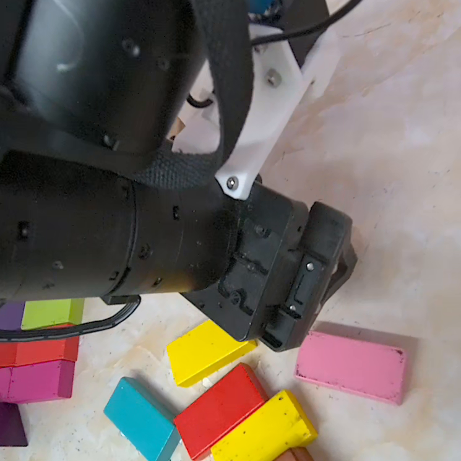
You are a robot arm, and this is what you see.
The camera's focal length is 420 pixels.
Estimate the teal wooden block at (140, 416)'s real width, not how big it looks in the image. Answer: about 34 mm
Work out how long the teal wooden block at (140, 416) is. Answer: about 64 mm
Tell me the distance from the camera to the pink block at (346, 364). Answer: about 246 mm
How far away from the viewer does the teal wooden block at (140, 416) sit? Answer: about 297 mm
